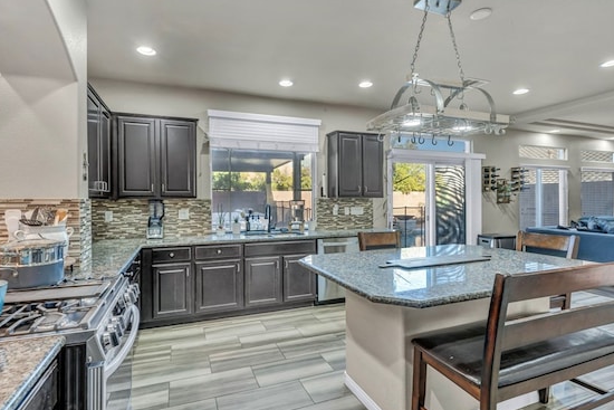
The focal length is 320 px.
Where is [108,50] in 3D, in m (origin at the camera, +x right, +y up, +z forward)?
(-1.90, 1.47, 3.04)

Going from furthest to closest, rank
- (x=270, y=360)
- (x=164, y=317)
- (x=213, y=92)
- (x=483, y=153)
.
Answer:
(x=483, y=153) > (x=213, y=92) > (x=164, y=317) > (x=270, y=360)

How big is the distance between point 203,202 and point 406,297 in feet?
11.0

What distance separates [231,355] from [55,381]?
190cm

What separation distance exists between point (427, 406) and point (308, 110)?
3.98 m

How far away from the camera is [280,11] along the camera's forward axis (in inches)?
100

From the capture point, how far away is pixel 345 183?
15.2ft

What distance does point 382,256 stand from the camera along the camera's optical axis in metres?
2.37

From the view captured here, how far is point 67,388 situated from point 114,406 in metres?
0.37

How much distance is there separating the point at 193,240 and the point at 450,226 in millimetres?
4659

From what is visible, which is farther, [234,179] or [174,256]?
[234,179]

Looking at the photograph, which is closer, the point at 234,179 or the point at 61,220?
the point at 61,220

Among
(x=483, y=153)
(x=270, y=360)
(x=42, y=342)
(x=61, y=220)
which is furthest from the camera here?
(x=483, y=153)

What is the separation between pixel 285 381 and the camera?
2.36m

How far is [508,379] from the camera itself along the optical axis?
1341 mm

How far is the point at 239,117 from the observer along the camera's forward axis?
4301mm

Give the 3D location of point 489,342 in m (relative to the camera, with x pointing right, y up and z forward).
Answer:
(0.70, -0.53, 1.25)

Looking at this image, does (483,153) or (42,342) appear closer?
(42,342)

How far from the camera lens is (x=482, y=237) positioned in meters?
6.07

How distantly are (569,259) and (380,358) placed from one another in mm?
1474

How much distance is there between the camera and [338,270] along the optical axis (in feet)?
6.19

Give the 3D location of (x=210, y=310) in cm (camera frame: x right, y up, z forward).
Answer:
(-108, -117, 353)

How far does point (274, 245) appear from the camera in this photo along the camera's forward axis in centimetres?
384
